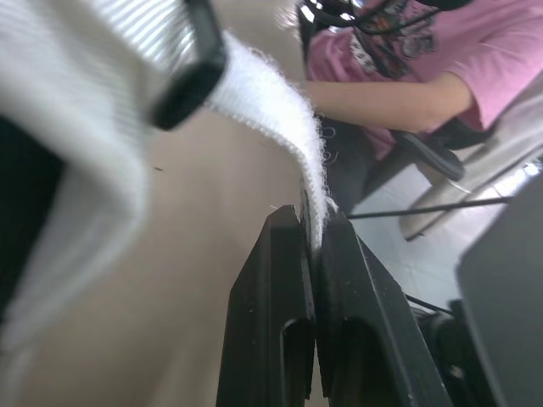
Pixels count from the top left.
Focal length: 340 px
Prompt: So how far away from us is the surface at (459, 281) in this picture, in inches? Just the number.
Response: 9.0

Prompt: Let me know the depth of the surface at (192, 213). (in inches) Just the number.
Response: 5.3

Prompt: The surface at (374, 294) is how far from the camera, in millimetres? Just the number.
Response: 61

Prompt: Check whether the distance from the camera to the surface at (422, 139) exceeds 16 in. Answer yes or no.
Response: Yes

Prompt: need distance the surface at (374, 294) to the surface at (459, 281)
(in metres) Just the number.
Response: 0.205

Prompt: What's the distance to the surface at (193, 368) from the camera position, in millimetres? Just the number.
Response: 104

